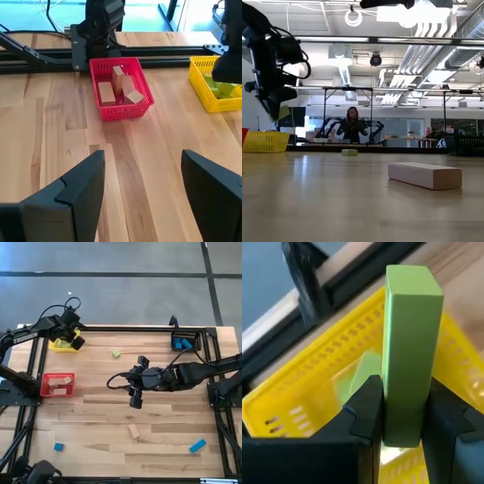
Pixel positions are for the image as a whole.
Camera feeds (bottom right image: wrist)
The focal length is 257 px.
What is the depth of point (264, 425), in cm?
18.9
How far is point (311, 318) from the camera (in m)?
0.20
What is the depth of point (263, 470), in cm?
3.6
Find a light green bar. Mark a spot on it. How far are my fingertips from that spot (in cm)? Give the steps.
Where the fingertips would meet: at (400, 388), depth ≈ 11.0 cm
Light green bar: at (408, 349), depth ≈ 7.6 cm
Ahead = object depth - fingertip depth = 7.6 - 11.0 = -3.4 cm
Right of the fingertips ≈ -0.1 cm
Down from the fingertips ≈ -1.7 cm
Distance = √(ahead² + right² + down²) = √((-3.4)² + (-0.1)² + (-1.7)²) = 3.8 cm
